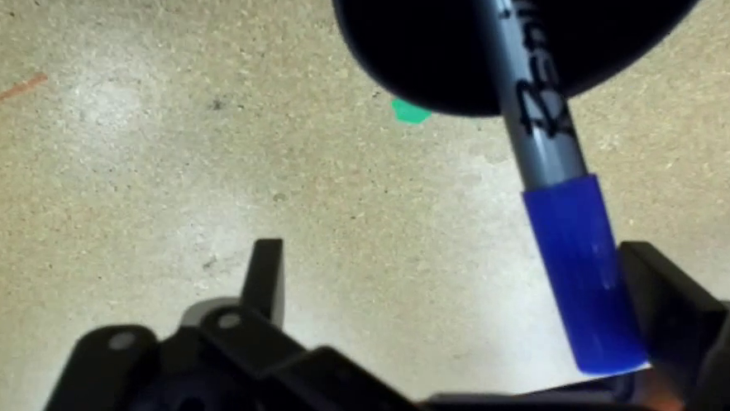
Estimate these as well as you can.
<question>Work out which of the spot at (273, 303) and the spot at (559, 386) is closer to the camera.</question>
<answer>The spot at (273, 303)</answer>
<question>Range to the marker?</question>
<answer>~13.6 cm</answer>
